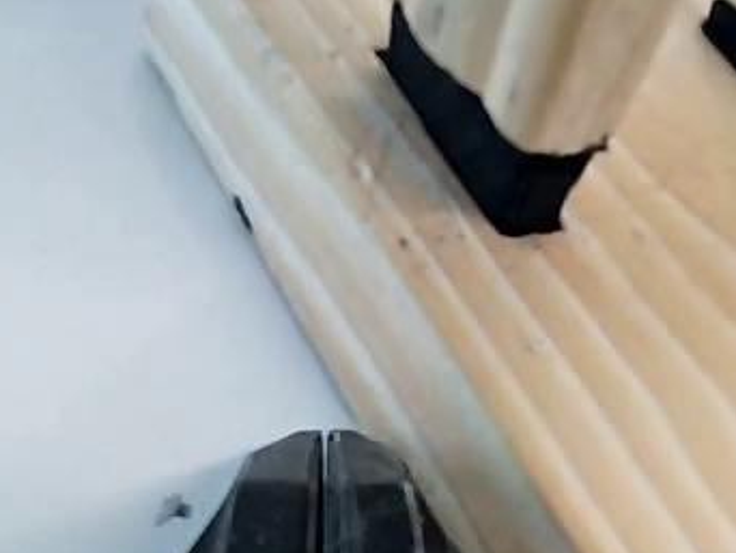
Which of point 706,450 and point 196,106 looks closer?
point 706,450

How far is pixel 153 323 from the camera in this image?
10.3cm

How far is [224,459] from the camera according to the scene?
9.4 centimetres

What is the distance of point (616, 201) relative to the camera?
116 mm

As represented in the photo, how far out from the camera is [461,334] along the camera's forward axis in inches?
3.41

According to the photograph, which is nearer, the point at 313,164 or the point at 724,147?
the point at 313,164

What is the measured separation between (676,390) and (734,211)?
49 mm

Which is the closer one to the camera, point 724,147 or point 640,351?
point 640,351

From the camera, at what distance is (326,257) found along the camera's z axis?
103mm

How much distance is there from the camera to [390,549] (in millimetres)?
65

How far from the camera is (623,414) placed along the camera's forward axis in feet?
0.286

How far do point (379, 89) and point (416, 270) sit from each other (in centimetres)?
3.7

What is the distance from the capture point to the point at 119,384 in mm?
94

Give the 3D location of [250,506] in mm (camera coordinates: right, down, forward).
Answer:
(-13, 25, 68)

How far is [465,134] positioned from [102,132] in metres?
0.067

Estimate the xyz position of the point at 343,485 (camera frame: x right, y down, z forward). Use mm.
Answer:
(-3, 24, 73)

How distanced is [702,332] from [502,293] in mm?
33

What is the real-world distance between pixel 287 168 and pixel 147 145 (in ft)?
0.113

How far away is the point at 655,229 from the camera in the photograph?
0.378 ft

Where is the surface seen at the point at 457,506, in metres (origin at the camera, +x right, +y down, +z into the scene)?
(0.011, 0.029, 0.080)

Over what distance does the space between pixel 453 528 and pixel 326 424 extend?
32mm
